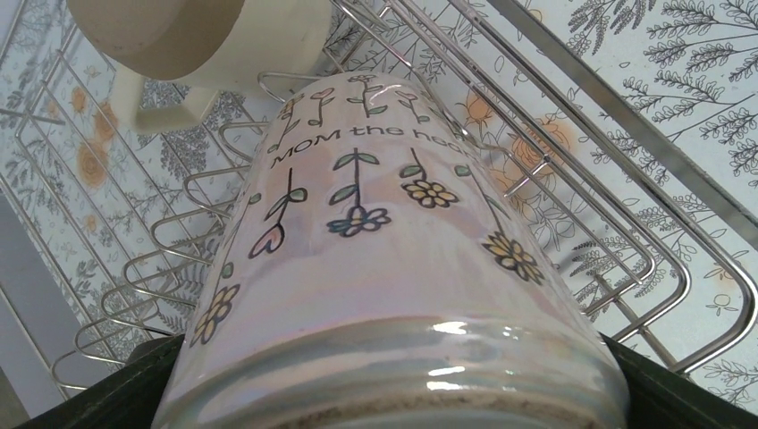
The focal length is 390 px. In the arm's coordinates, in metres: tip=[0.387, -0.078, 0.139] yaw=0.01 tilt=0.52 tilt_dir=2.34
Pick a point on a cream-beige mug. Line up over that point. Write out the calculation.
Cream-beige mug: pixel (179, 36)
Where the gripper would land: (473, 259)
Error right in the picture ≈ -0.091 m
Error up in the picture ≈ 0.098 m
Picture right, in the arm's axes = (cos(yaw), sin(yaw)) = (cos(0.01), sin(0.01)) = (1.000, 0.010)
Picture up, in the arm's axes = (-sin(yaw), cos(yaw)) = (-0.010, 1.000)
Move = error right × picture right + error up × picture up = -0.091 × (1.000, 0.010) + 0.098 × (-0.010, 1.000) = (-0.092, 0.097) m
Target = tip + move = (0.387, -0.078) + (-0.092, 0.097) = (0.295, 0.019) m
Length of the move = √((-0.092)² + 0.097²) = 0.134 m
Lined up already (within 0.02 m)? 0.134 ≥ 0.02, so no
